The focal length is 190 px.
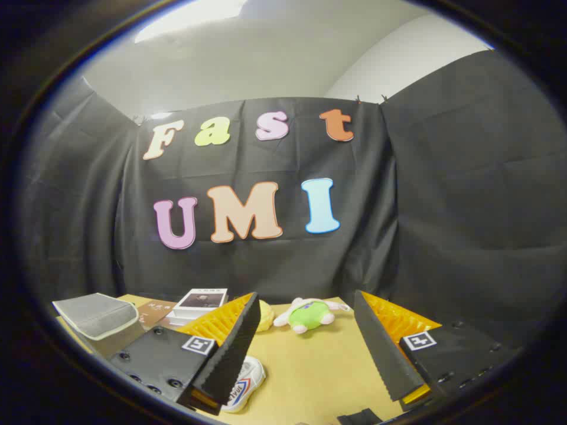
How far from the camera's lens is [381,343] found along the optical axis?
0.230 ft

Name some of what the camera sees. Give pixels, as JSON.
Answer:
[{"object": "brown booklet", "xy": [156, 311]}, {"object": "white shoe", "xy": [246, 380]}, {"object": "grey fabric storage box", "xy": [98, 315]}, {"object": "tan table", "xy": [322, 366]}]

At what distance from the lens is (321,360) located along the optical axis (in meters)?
0.336

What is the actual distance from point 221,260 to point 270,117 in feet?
3.378

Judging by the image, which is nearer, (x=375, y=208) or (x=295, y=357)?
(x=295, y=357)

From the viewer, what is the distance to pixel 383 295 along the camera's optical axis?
0.865 meters

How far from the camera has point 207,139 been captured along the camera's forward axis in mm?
1104

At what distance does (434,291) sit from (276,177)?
3.518ft

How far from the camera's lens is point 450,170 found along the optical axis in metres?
0.605

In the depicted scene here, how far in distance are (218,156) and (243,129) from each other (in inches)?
9.89

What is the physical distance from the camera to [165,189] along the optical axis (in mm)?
1042

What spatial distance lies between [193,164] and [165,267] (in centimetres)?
71.7

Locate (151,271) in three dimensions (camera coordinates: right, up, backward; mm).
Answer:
(-825, -390, -934)

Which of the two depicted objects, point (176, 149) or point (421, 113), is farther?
point (176, 149)

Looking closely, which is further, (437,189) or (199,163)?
(199,163)

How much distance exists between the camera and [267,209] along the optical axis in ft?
3.386

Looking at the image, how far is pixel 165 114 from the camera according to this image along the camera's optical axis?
1.154m

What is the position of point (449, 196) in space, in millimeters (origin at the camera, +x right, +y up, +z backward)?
(721, 94, -623)
